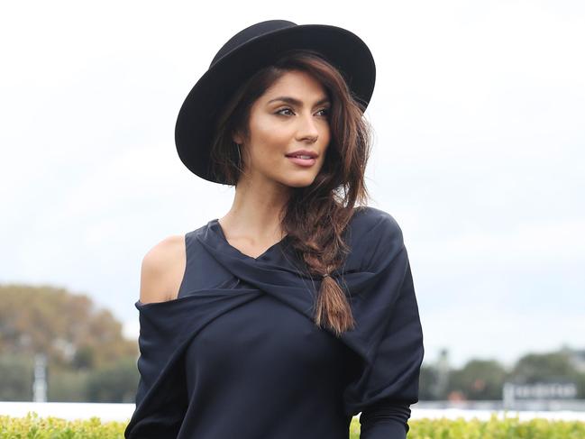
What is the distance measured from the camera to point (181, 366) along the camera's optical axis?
374cm

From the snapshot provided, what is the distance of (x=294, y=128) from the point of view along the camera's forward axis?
359cm

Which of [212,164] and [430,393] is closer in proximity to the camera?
[212,164]

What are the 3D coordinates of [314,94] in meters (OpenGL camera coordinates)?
(0.07, 0.41, -3.65)

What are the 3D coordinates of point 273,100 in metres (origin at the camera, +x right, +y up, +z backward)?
(-0.06, 0.39, -3.66)

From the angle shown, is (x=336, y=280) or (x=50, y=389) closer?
(x=336, y=280)

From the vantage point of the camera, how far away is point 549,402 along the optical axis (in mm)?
76750

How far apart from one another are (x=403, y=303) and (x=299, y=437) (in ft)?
1.75

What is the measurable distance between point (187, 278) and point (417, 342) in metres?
0.83

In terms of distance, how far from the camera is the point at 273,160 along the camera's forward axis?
3678mm

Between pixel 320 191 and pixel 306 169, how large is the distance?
149 mm

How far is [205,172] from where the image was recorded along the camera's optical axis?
4.09m

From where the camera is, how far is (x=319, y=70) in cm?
365

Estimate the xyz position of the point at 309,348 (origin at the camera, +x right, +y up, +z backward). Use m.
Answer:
(0.05, -0.40, -3.46)

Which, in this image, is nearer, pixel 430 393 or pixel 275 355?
pixel 275 355

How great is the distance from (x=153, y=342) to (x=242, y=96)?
0.88 meters

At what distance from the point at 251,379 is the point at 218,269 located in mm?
437

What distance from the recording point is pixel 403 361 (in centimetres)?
349

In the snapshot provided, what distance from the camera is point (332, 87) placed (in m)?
3.67

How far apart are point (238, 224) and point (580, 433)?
3268mm

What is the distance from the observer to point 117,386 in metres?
67.2
